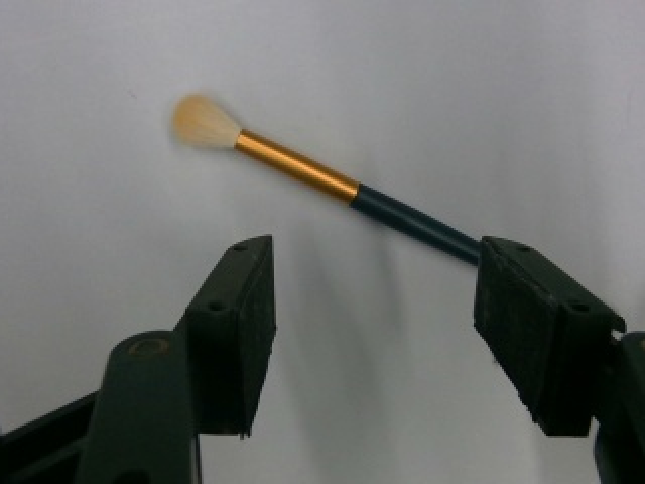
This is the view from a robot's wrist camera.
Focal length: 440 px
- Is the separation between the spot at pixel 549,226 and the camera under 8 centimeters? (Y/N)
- N
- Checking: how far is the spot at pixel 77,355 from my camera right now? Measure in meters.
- 0.132 meters
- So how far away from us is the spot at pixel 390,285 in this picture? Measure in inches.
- 5.4 inches
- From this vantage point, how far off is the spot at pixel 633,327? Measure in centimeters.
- 15.1 centimeters
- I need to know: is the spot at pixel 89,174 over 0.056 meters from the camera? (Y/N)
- Y
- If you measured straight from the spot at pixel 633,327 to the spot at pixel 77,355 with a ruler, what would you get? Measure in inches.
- 7.3 inches
